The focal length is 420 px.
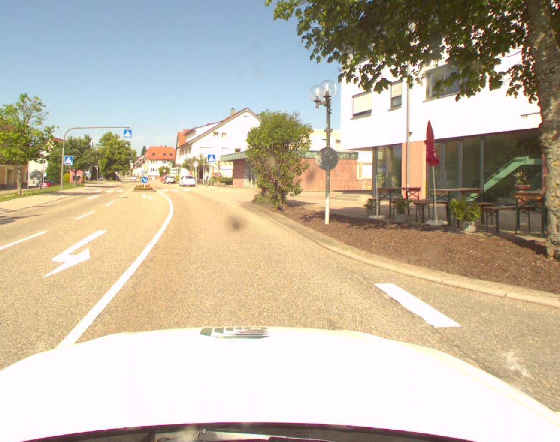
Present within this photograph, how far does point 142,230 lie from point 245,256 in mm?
4261

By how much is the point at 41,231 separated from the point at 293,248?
6598 mm

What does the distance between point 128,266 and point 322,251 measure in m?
3.60

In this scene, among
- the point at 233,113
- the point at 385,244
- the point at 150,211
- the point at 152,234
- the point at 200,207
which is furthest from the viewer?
the point at 233,113

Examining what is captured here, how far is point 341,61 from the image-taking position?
814cm

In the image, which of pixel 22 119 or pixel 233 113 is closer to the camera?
pixel 22 119

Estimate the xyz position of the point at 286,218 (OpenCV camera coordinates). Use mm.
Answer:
(117, -93, 13234)

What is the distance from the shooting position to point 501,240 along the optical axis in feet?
25.2

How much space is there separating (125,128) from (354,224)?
33.7 metres

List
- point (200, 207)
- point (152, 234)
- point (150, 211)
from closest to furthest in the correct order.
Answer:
point (152, 234) → point (150, 211) → point (200, 207)

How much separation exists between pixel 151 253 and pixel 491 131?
1257cm

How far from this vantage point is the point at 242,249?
823 centimetres

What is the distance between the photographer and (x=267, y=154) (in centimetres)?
1533

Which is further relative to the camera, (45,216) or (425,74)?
(45,216)

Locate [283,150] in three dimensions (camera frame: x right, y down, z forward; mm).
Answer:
(38, -2573, 15245)

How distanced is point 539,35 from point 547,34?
100 mm

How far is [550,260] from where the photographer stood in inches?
246

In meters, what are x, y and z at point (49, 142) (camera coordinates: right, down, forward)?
(-15.53, -5.13, 25.79)

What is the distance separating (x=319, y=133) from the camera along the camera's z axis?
56.0 meters

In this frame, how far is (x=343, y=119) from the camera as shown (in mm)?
23649

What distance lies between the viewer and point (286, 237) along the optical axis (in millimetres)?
9766

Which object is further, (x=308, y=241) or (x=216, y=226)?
(x=216, y=226)

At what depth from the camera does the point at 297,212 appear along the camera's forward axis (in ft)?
45.9
